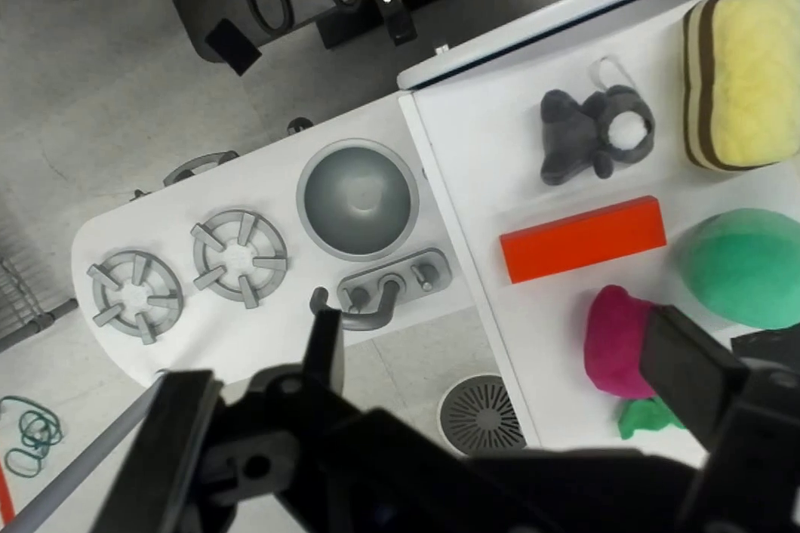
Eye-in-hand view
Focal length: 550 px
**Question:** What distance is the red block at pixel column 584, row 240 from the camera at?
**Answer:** 0.326 meters from the camera.

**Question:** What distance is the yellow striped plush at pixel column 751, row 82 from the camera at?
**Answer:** 0.265 meters from the camera.

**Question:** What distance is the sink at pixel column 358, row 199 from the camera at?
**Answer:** 0.763 meters from the camera.

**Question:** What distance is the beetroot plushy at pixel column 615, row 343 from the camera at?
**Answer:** 0.318 meters from the camera.

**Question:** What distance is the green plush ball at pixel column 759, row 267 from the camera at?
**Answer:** 0.280 meters from the camera.

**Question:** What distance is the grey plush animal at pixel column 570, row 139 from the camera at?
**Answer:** 0.295 meters from the camera.

